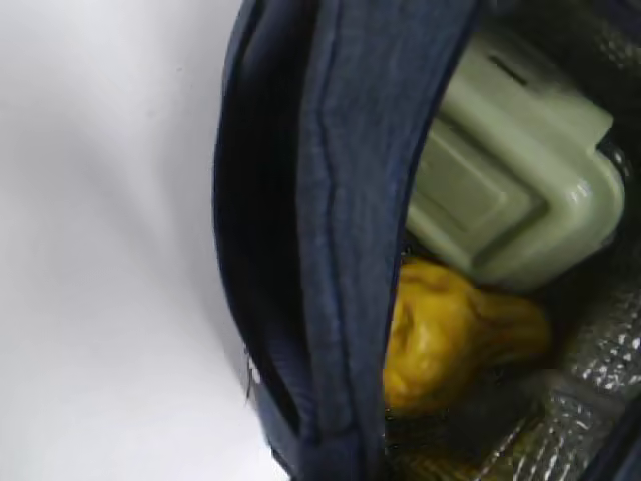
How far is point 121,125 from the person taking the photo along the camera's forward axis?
28.8 centimetres

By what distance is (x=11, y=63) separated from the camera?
0.281m

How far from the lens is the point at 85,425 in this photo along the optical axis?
266 mm

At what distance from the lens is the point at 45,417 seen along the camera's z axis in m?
0.263

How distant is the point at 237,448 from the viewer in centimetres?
27.5

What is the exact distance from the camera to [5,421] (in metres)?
0.258

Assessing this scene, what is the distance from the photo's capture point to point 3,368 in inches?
10.29

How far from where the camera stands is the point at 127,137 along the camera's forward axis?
0.945ft
